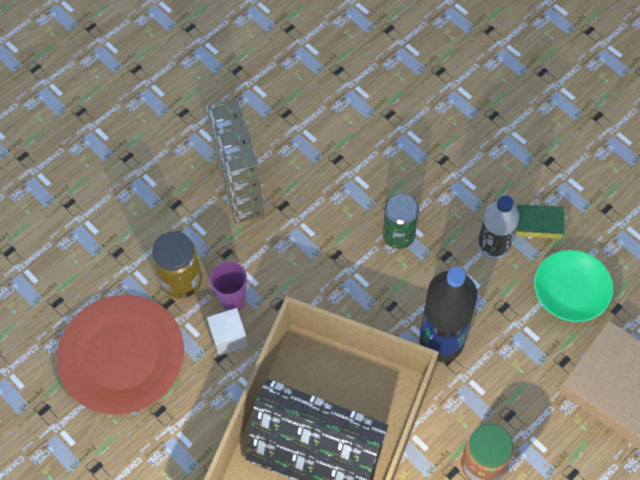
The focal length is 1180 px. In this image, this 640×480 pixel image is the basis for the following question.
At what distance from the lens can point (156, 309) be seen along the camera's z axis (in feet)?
7.567

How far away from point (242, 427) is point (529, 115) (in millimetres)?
903

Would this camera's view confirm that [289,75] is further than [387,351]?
Yes

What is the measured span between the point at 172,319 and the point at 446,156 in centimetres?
66.1

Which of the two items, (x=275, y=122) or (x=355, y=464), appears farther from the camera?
(x=275, y=122)

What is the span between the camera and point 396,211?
2271 millimetres

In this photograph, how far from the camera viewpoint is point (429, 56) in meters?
2.569

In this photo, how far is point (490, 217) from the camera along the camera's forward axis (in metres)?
2.242

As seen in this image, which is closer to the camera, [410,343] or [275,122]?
[410,343]

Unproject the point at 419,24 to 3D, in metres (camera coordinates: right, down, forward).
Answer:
(0.219, -0.474, 2.606)

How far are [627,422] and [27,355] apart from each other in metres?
1.138

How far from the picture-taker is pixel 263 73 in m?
2.556

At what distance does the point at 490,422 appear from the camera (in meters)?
2.214

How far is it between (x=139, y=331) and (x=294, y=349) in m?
0.304

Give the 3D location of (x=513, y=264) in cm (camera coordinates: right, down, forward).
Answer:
(38.5, 4.9, 235.3)

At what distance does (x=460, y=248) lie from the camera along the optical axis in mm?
2370

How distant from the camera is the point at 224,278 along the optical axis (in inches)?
90.24
